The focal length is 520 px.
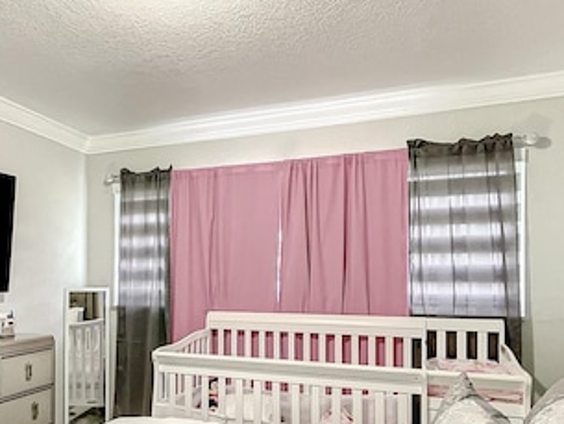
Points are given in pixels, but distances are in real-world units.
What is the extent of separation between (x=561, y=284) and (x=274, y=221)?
1685 millimetres

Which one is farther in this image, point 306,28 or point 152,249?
point 152,249

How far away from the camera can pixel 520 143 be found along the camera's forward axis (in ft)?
10.7

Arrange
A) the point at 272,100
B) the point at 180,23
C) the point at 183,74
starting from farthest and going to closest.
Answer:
1. the point at 272,100
2. the point at 183,74
3. the point at 180,23

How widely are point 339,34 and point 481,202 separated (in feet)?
4.39

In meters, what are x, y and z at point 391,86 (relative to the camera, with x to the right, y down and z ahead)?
(0.60, -0.71, 3.28)

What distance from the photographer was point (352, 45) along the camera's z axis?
270cm

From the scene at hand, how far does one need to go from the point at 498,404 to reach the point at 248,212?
1889 mm

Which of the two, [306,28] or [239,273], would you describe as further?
[239,273]

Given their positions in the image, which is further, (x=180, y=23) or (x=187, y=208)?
(x=187, y=208)

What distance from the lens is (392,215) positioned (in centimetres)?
339

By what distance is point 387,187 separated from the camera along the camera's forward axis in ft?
11.2

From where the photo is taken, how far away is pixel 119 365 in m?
3.63

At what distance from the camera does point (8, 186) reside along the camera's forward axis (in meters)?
2.99

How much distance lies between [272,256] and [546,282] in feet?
5.20

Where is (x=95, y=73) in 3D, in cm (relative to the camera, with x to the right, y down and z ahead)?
(-103, -75, 280)

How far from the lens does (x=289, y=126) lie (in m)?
3.66

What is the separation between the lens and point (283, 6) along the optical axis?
2289 millimetres

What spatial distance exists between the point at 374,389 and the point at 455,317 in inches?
37.0

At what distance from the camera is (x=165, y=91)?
10.4 ft

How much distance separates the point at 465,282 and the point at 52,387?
250cm

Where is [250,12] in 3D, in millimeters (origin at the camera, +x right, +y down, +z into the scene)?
(-156, -828, 2312)

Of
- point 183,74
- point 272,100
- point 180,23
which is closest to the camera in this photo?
point 180,23
